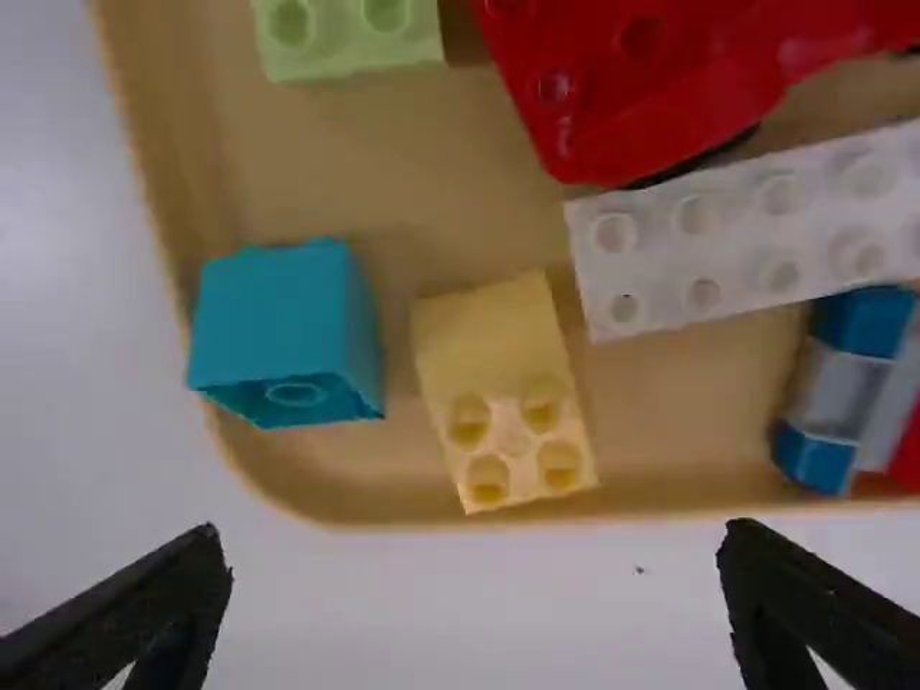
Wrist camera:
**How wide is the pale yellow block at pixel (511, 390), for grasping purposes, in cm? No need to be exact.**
3

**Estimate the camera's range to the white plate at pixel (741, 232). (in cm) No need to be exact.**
11

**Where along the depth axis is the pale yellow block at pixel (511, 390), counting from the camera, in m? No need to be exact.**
0.12

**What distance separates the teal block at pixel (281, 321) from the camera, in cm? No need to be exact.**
11

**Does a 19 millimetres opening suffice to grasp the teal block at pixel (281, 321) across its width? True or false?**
false

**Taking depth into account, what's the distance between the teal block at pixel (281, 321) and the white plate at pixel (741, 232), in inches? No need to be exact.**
4

